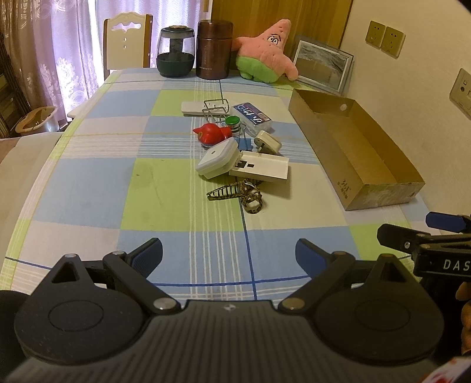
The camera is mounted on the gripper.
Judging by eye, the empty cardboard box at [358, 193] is 12 inches from the camera.
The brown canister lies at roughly 22 inches from the camera.
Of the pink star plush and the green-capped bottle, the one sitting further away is the pink star plush.
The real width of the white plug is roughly 2 inches.
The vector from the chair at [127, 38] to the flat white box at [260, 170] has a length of 50 inches.
